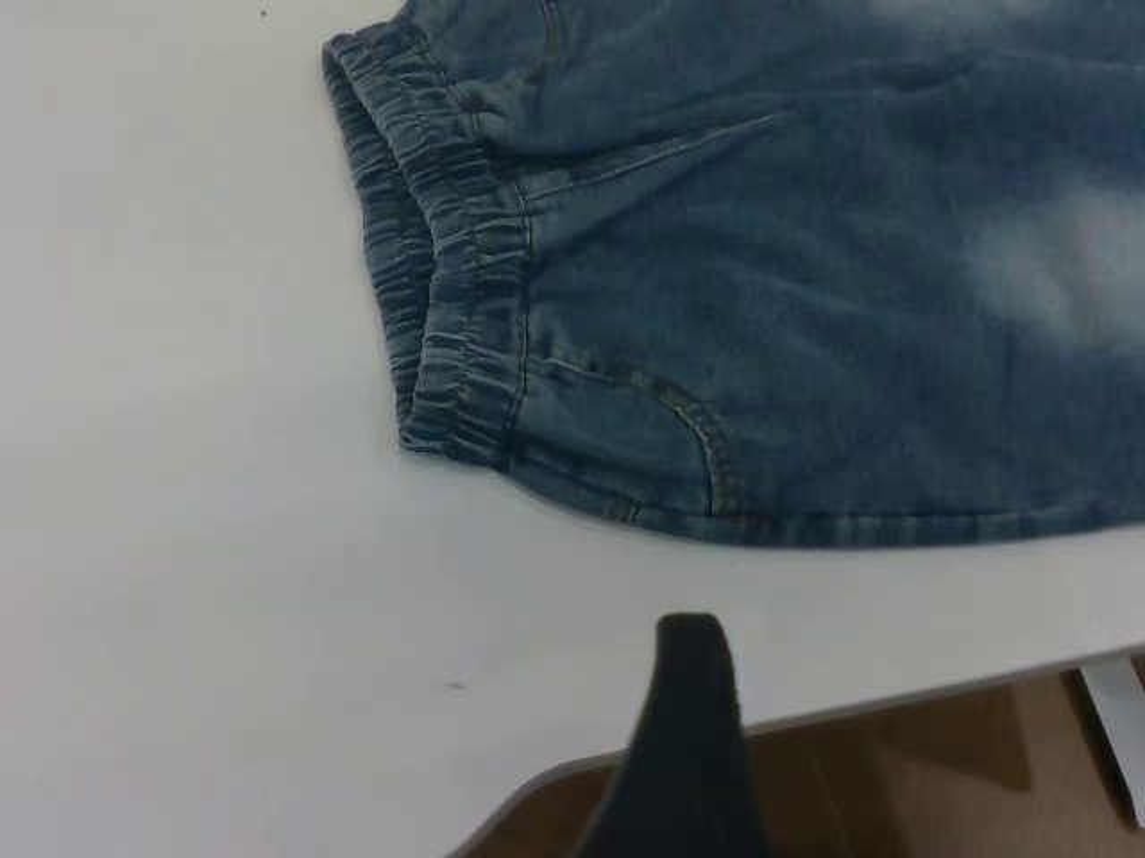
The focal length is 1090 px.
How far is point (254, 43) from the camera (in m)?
0.58
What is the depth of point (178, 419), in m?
0.46
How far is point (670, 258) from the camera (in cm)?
47.4
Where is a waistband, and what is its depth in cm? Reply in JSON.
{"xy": [442, 222], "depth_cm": 47.3}
